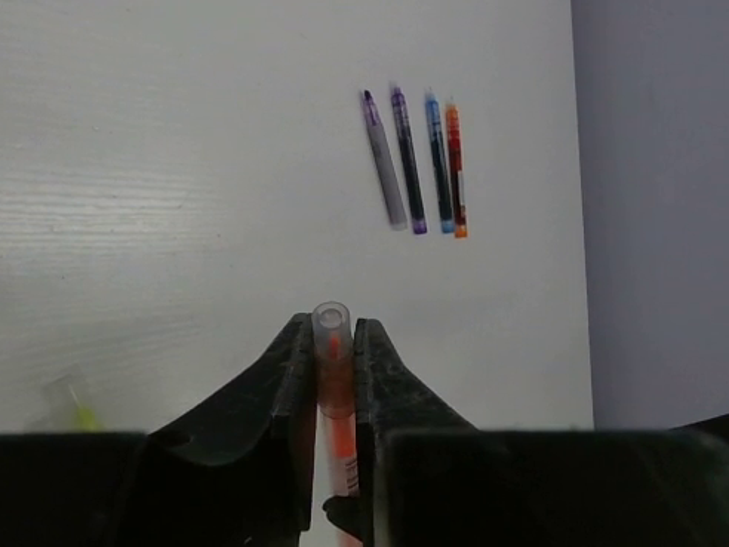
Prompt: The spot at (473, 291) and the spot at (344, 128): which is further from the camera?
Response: In this photo, of the spot at (473, 291) and the spot at (344, 128), the more distant one is the spot at (473, 291).

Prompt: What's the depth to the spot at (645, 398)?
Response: Relative to the camera, the spot at (645, 398) sits at a depth of 72.7 centimeters.

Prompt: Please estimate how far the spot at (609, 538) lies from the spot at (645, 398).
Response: Going straight from the spot at (609, 538) to the spot at (645, 398) covers 78.7 centimeters.

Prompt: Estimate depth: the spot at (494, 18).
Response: The range from the camera to the spot at (494, 18) is 56.1 centimeters.

